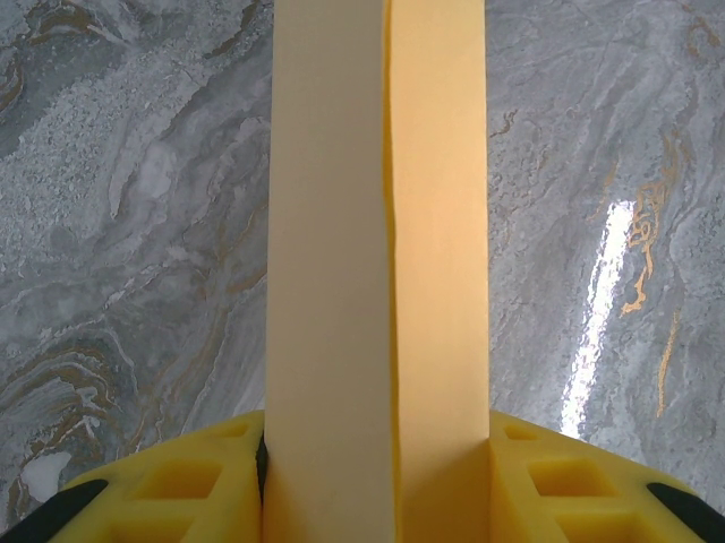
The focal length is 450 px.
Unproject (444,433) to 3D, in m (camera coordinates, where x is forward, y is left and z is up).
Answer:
(0.072, -0.012, -0.026)

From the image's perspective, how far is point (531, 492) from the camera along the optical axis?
60mm

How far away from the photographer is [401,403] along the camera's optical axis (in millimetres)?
71

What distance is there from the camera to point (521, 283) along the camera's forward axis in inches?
7.01

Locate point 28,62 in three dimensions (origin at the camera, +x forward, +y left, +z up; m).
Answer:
(0.199, 0.153, 0.095)

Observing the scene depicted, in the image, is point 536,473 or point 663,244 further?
point 663,244

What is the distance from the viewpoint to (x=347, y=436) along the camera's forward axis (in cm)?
7.1

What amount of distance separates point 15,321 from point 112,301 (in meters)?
0.043

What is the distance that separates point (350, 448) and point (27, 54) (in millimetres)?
235

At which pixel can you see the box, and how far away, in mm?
[380,226], 72 mm

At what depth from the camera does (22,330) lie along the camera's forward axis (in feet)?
0.610

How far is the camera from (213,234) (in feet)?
0.611

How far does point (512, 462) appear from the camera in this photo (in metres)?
0.067

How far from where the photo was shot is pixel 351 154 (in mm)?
74

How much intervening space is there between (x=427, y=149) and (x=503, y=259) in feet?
0.376

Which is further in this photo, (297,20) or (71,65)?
(71,65)

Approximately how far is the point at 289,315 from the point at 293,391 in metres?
0.013

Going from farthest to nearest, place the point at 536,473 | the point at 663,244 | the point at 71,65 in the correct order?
the point at 71,65 → the point at 663,244 → the point at 536,473
